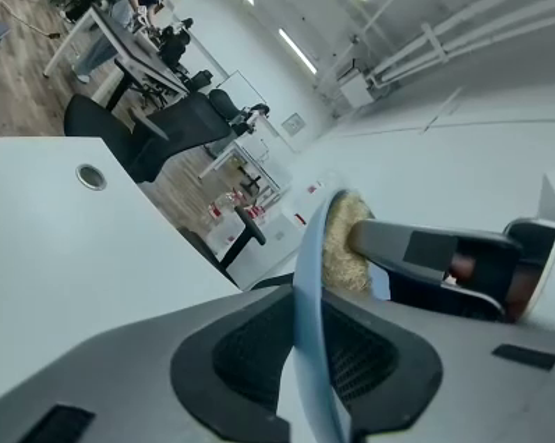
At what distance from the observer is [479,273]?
8.1 centimetres

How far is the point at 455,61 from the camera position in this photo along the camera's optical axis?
1.660 m

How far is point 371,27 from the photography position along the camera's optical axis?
7.079 feet

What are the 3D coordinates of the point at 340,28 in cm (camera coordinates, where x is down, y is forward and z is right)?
(-341.9, 271.8, 107.8)

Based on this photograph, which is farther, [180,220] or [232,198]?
[232,198]

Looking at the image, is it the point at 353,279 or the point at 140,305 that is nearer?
the point at 353,279

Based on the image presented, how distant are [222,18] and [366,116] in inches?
177.26

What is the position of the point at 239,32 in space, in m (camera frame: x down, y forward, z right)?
(-4.675, 4.047, -1.091)

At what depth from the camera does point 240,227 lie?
1.956 meters

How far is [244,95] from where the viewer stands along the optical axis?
4.689 metres

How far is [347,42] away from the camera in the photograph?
2905mm

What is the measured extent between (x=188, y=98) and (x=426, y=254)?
161.9 centimetres

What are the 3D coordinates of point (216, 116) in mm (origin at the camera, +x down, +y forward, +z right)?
(-660, 1229, -400)

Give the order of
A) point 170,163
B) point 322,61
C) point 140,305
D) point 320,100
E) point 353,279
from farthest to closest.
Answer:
point 320,100
point 322,61
point 170,163
point 140,305
point 353,279

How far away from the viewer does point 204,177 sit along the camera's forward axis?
3.073 metres

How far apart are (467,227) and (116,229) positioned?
40.23 inches

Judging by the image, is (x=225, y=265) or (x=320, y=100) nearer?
(x=225, y=265)

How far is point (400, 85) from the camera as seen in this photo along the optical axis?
2.658 meters

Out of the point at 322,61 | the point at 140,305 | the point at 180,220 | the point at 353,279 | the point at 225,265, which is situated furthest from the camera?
the point at 322,61

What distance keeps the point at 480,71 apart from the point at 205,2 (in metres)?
6.269

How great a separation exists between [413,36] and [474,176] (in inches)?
108.12

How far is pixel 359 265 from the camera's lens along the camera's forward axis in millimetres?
142

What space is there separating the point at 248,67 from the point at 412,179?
5.120 m
